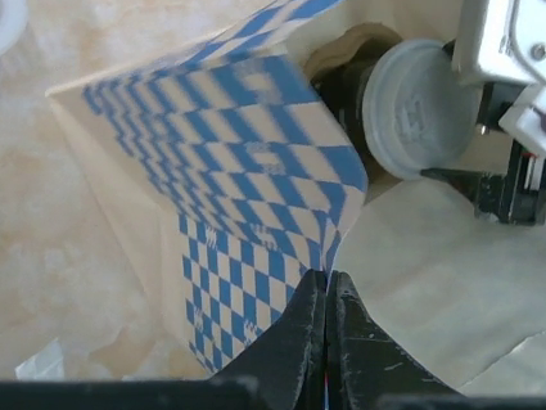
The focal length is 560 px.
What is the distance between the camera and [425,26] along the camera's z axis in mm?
397

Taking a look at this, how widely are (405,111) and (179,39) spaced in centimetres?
22.1

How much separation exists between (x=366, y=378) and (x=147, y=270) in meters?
0.32

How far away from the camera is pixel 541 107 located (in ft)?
0.57

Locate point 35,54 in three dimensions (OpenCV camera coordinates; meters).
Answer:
(-0.180, -0.115, 0.445)

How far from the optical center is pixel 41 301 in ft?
1.24

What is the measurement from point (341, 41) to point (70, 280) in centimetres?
24.5

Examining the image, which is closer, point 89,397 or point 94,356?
point 89,397

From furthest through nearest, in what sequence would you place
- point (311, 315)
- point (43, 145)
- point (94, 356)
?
point (43, 145) > point (94, 356) > point (311, 315)

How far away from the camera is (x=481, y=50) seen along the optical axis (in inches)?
7.18

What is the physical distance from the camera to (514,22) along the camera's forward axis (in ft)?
0.59

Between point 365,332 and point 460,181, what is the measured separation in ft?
0.71

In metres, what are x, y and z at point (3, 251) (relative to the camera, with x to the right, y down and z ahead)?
(-0.178, 0.031, 0.387)

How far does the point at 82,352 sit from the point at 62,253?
0.227 ft

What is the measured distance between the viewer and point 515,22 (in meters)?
0.18

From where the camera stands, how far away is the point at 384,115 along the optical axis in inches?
13.34

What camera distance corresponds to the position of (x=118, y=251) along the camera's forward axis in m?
0.40

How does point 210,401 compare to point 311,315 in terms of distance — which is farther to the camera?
point 311,315

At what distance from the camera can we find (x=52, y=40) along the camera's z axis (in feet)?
1.48

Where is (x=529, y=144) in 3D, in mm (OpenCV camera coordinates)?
(87, -20, 179)

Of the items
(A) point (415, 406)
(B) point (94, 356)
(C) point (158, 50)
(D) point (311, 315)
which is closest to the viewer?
(A) point (415, 406)

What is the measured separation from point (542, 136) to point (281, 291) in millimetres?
99

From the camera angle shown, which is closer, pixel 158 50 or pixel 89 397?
pixel 89 397
